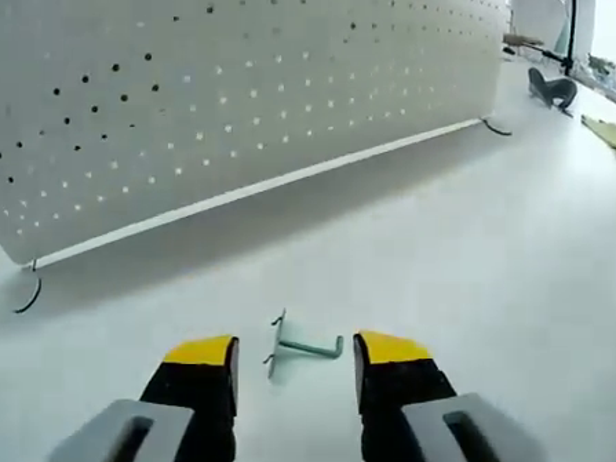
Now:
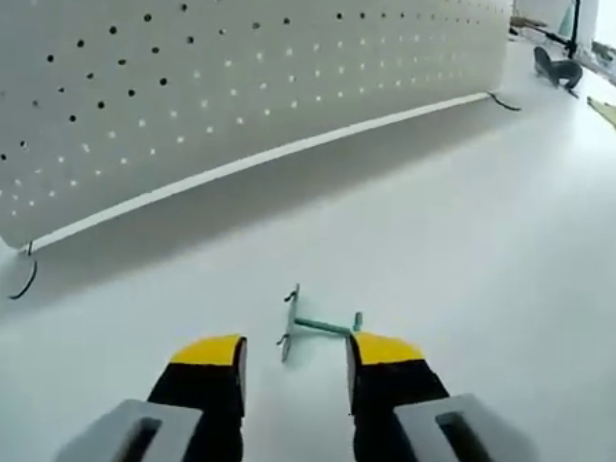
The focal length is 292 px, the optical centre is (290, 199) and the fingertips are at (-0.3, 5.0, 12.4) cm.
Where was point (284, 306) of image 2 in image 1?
[271, 329]
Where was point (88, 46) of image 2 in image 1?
[93, 81]
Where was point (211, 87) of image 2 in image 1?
[207, 123]
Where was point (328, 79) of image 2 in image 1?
[319, 113]
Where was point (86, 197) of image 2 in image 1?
[88, 221]
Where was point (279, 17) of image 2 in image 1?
[270, 54]
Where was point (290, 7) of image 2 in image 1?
[281, 44]
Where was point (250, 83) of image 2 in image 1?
[243, 119]
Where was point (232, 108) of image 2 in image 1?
[226, 142]
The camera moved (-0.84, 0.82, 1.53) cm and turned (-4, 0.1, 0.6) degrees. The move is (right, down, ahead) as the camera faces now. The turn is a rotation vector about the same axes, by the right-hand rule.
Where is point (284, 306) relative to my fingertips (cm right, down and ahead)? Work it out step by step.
Match in image 1: (271, 329)
Lens distortion: too large to triangulate
Estimated depth ≈ 16.6 cm
Right of the camera ≈ -0.4 cm
Down from the camera ≈ 6.4 cm
From the fingertips = (right, down, depth) - fingertips = (-0.4, 6.4, 16.6) - (-0.3, 5.0, 12.4) = (-0.1, 1.4, 4.2) cm
If I closed now, would that point be between the fingertips? no
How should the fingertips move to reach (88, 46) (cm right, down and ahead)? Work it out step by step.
Match in image 1: (93, 81)
Lens distortion: too large to triangulate
Estimated depth ≈ 14.5 cm
Right of the camera ≈ -14.0 cm
Down from the camera ≈ -10.7 cm
From the fingertips = (right, down, depth) - fingertips = (-14.0, -10.7, 14.5) - (-0.3, 5.0, 12.4) = (-13.7, -15.7, 2.1) cm
If I closed now, would that point be between the fingertips? no
